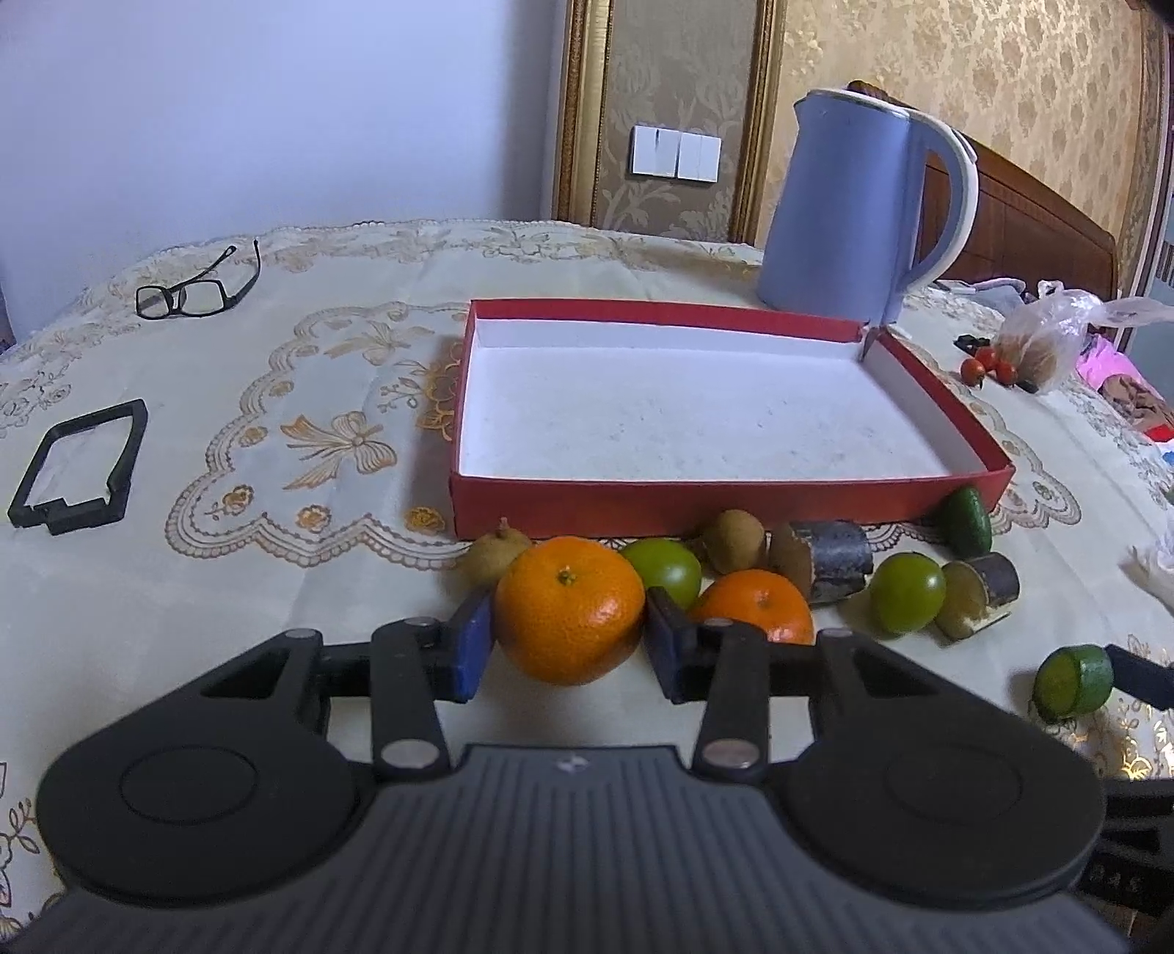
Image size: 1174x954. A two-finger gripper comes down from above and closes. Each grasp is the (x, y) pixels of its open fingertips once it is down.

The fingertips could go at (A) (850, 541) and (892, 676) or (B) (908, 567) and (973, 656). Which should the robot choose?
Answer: B

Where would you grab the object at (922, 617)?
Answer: [[947, 548], [963, 671]]

